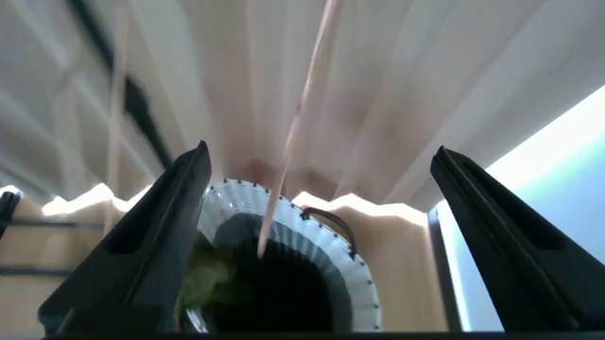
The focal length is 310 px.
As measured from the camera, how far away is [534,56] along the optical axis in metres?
0.57

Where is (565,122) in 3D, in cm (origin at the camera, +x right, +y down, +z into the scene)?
(59.5, -11.0, 67.7)

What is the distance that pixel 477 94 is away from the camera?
2.231 ft

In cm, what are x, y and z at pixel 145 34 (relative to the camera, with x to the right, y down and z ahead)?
(-26.6, -23.6, 52.5)

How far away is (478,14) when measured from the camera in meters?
0.53

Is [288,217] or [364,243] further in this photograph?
[364,243]

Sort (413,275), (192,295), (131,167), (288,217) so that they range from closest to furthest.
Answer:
(192,295), (288,217), (131,167), (413,275)

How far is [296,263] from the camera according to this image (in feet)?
3.16

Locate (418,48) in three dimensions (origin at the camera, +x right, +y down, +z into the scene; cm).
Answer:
(23.4, -24.2, 60.3)

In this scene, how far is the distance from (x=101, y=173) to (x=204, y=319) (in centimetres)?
60.3

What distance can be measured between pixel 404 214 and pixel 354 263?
648 millimetres

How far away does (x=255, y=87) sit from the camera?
675mm

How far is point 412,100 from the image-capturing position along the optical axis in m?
0.72

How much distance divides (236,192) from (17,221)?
2.661 feet

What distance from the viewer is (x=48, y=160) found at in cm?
83.5

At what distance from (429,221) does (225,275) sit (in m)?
0.90

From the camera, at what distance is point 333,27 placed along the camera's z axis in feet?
1.81

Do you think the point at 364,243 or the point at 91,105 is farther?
the point at 364,243

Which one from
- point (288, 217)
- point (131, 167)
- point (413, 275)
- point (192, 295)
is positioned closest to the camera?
point (192, 295)

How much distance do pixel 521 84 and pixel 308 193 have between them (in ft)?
2.48

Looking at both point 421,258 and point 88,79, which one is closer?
point 88,79

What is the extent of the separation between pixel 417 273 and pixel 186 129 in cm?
95.2

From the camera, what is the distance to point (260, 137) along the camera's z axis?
33.80 inches
